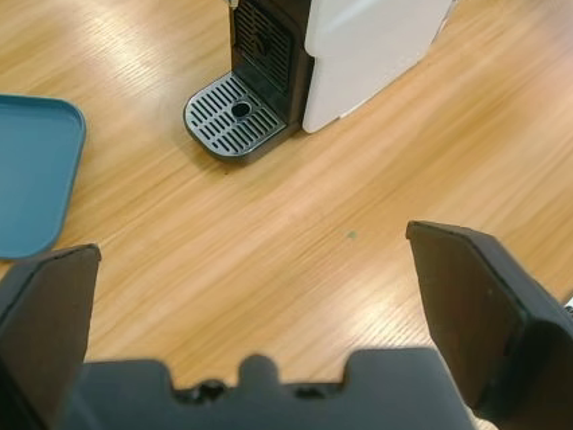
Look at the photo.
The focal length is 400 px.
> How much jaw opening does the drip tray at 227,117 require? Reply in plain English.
Somewhere near 8.7 cm.
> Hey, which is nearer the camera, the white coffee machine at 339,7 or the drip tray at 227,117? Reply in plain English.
The white coffee machine.
